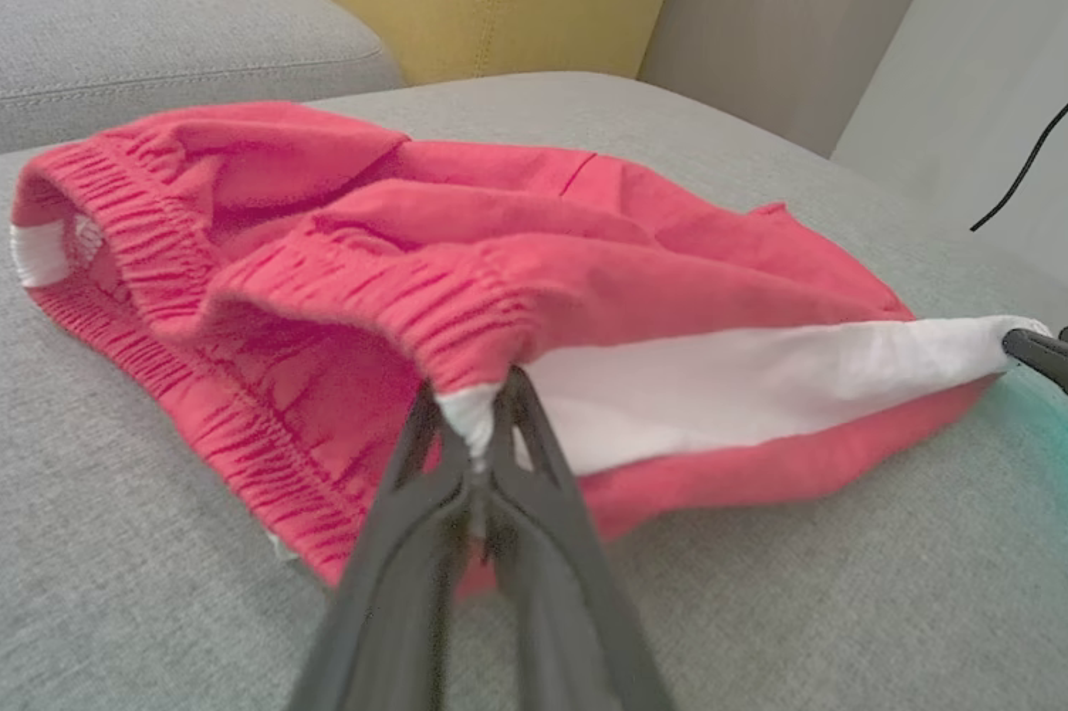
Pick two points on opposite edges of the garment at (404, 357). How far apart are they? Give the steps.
Real size ≈ 27.2 cm
Edge pixels: (34, 298), (916, 440)
Size in pixels = √((916 - 34)² + (440 - 298)²) = 893 px
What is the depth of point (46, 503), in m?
0.150
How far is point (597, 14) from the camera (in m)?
0.690
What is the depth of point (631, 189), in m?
0.246
